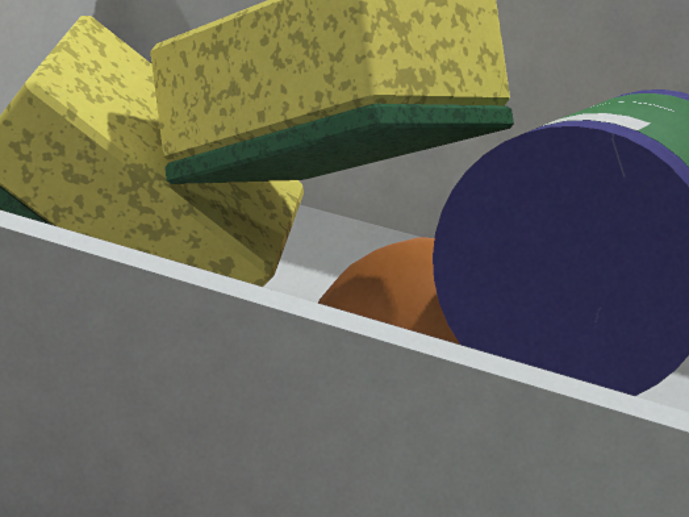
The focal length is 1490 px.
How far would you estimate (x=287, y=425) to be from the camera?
328 mm

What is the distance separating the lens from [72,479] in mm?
366

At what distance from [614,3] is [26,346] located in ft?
0.866

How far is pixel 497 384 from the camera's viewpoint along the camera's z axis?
0.300 m

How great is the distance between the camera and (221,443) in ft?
1.113

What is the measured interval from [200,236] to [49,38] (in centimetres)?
17.9

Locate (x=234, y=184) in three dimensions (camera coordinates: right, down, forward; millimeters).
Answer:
(-33, -22, 447)

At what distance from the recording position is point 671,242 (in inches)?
13.45

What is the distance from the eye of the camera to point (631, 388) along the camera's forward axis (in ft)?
1.151

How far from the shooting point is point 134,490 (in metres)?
0.358

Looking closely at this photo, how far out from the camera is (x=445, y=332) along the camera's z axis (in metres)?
0.407

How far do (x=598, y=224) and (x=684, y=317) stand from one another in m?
0.028

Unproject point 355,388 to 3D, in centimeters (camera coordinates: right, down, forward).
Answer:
(0.2, 2.8, 31.6)

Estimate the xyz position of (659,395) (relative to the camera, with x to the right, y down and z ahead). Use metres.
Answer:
(0.106, 0.046, 0.509)

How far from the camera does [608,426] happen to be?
0.294m
